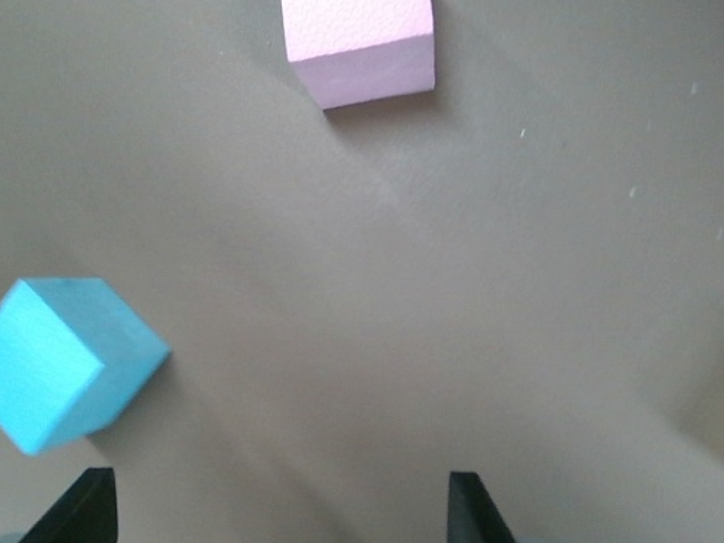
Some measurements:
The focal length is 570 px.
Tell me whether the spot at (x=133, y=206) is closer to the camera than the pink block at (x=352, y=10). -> No
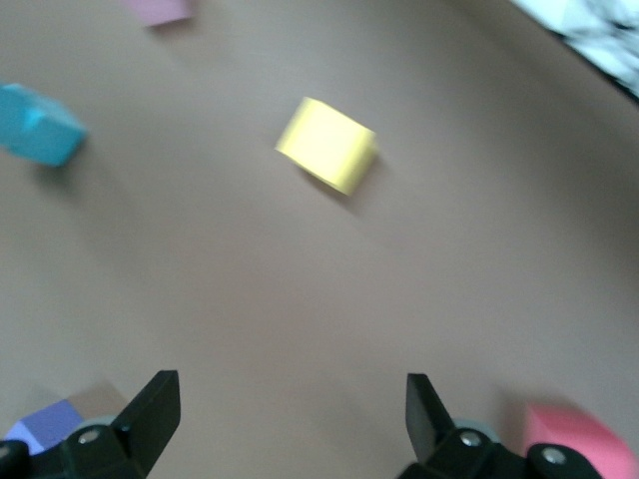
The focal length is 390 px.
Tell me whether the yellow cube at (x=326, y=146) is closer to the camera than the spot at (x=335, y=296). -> Yes
